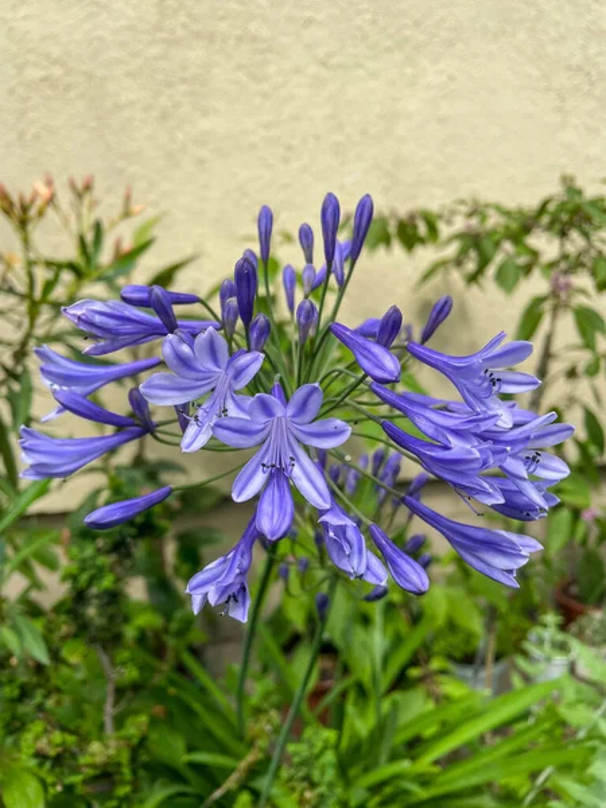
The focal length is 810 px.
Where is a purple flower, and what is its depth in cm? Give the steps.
Position in the image: (282, 454)
Opposite edges: (270, 540), (300, 387)
Apparent size = sqrt((300 - 270)^2 + (540 - 387)^2) = 156 px
Physical size: about 5.1 cm
Distance = focal length * physical size / apparent size = 810 * 5.1 / 156 = 26.5 cm
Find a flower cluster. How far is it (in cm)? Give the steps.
Position in the image: (309, 416)
Opposite edges: (42, 348), (555, 481)
Apparent size = sqrt((555 - 42)^2 + (481 - 348)^2) = 530 px
Physical size: about 18.4 cm
Distance = focal length * physical size / apparent size = 810 * 18.4 / 530 = 28.1 cm
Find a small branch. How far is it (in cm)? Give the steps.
Position in the image: (109, 690)
Opposite edges: (100, 645), (111, 734)
Apparent size = sqrt((111 - 100)^2 + (734 - 645)^2) = 90 px
Physical size: about 4.7 cm
Distance = focal length * physical size / apparent size = 810 * 4.7 / 90 = 42.3 cm
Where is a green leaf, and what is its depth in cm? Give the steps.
Position in the image: (488, 719)
Opposite edges: (415, 762), (556, 682)
Apparent size = sqrt((556 - 415)^2 + (762 - 682)^2) = 162 px
Physical size: about 8.8 cm
Distance = focal length * physical size / apparent size = 810 * 8.8 / 162 = 44.0 cm
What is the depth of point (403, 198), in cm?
61.8
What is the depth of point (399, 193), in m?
0.62
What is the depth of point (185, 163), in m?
0.59
